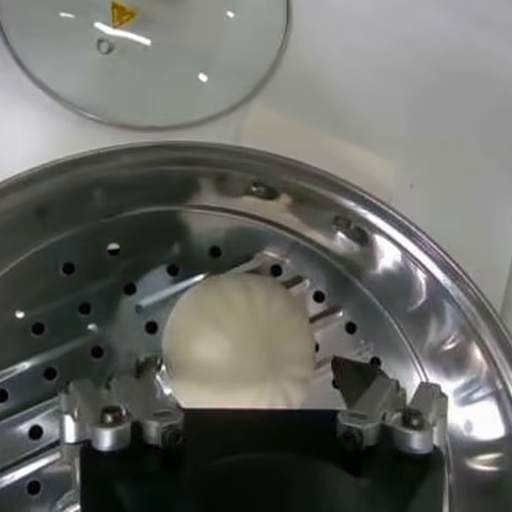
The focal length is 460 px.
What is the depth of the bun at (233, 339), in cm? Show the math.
Real size ~ 8.1 cm
Edge pixels: (163, 339), (315, 339)
Apparent size = 315 - 163 = 152 px
Depth = focal length * real size / apparent size = 460 * 8.1 / 152 = 24.5 cm
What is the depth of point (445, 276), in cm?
18.6
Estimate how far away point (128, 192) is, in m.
0.214
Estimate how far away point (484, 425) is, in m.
0.191
